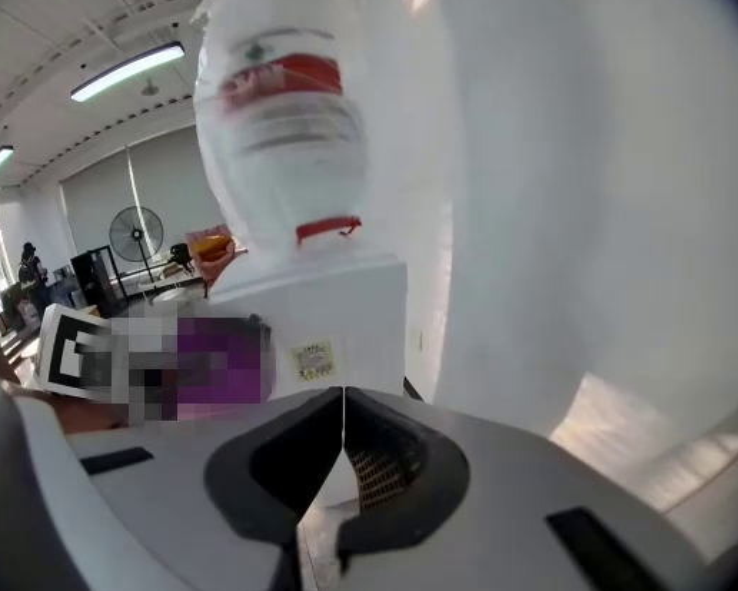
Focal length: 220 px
**Question:** Quick one: the plastic-wrapped bottle located at (x=282, y=115) or the spot at pixel (x=325, y=248), which is farther out from the camera?
**Answer:** spot at pixel (x=325, y=248)

**Question:** How far into the scene is the spot at pixel (x=459, y=139), counting from the camera (centimetres)?
**Answer:** 42.6

**Question:** what is distance of the spot at pixel (x=295, y=335) to the camera
[centimetres]
**Answer:** 28.6

**Question:** Report the depth value at the spot at pixel (x=150, y=246). [centimetres]
**Answer:** 251.4

